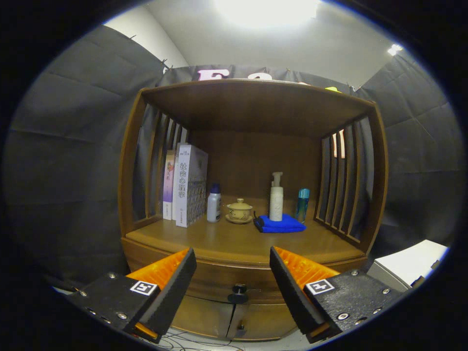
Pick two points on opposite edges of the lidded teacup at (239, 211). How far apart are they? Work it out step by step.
True size ≈ 7.2 cm
Edges: (228, 211), (252, 211)
Size in the image = 252 - 228 = 24 px
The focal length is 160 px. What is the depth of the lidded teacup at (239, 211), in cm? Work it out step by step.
Distance = focal length × true size / size in the image = 160 × 7.2 / 24 = 48.0 cm
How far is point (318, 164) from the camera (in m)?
0.550
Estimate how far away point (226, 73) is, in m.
1.061
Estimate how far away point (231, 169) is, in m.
0.587
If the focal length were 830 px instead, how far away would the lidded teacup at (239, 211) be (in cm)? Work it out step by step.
Distance = focal length × true size / size in the image = 830 × 7.2 / 24 = 249.0 cm
